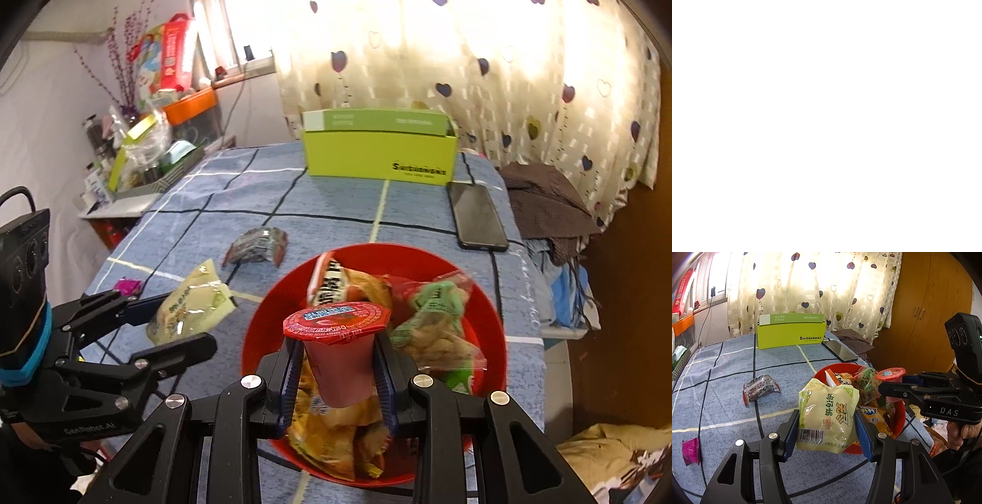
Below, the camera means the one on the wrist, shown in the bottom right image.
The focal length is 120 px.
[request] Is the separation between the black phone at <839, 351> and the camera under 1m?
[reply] yes
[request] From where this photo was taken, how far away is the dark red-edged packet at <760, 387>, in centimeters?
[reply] 23.5cm
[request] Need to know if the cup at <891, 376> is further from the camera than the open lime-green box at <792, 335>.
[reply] no
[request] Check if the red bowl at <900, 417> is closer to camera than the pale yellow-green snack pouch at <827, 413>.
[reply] no
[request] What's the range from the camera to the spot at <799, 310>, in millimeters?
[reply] 629mm
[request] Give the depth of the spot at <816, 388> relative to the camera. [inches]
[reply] 4.6in
